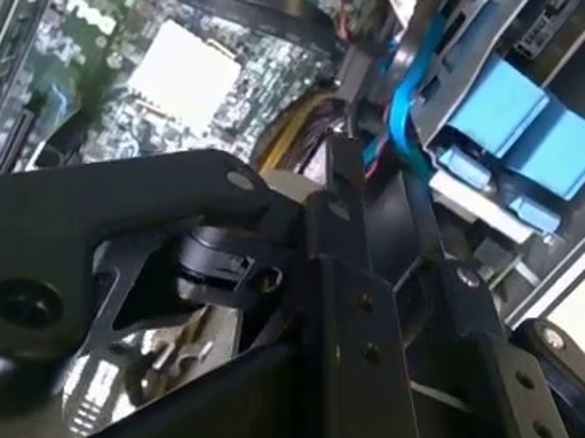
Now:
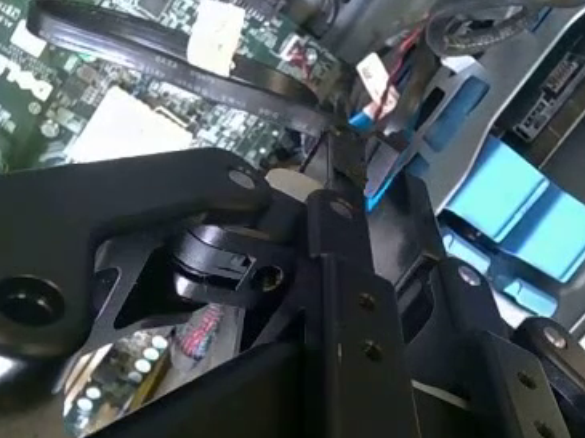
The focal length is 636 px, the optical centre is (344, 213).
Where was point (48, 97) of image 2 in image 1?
[113, 31]
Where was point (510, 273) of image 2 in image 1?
[512, 189]
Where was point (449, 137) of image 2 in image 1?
[460, 57]
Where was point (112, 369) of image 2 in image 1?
hidden
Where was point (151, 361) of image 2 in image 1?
hidden
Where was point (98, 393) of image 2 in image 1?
hidden
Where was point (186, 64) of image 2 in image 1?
out of view
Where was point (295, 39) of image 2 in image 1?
out of view
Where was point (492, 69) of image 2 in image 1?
out of view
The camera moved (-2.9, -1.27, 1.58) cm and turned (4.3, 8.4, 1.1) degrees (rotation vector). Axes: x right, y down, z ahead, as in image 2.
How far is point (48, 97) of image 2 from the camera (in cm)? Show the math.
Same point in image 1: (113, 31)
Lens distortion: small
With the camera's turn undone = (113, 31) rotated by (-4.3, -8.4, -1.1) degrees = (3, 77)
Shift in x = 3 - 48 = -45 px
Pixels from centre = 3 - 344 = -341 px
Depth = (focal length · move right - pixels from centre · move ahead) / shift = (636 · (-2.9) - (-341) · 1.58) / (-45) = (-1844.4 - (-538.78)) / (-45) = -1305.62 / (-45) = 29.0 cm
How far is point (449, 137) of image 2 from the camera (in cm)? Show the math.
Same point in image 1: (460, 57)
Lens distortion: small
With the camera's turn undone = (460, 57) rotated by (-4.3, -8.4, -1.1) degrees = (362, 108)
Shift in x = 362 - 449 = -87 px
Pixels from centre = 362 - 344 = 18 px
Depth = (focal length · move right - pixels from centre · move ahead) / shift = (636 · (-2.9) - 18 · 1.58) / (-87) = (-1844.4 - 28.44) / (-87) = -1872.84 / (-87) = 21.5 cm
